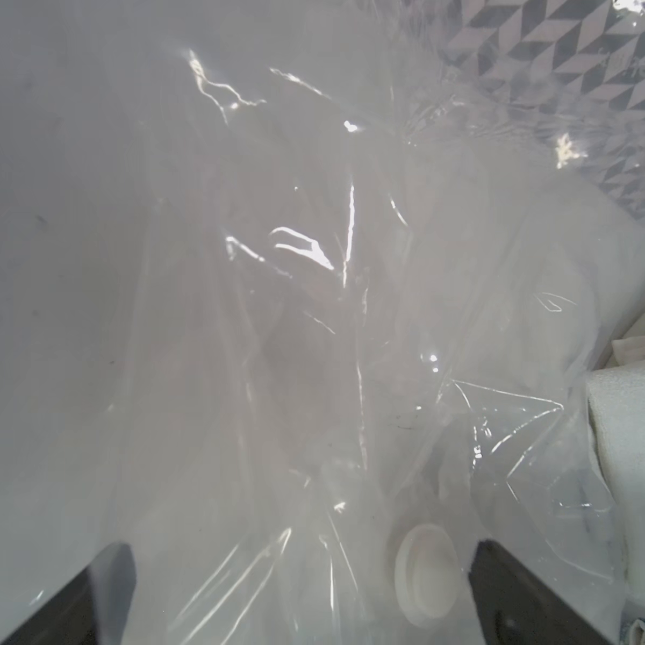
Is the gap between the fingertips and the round white valve cap smaller than 30 cm?
A: No
B: Yes
B
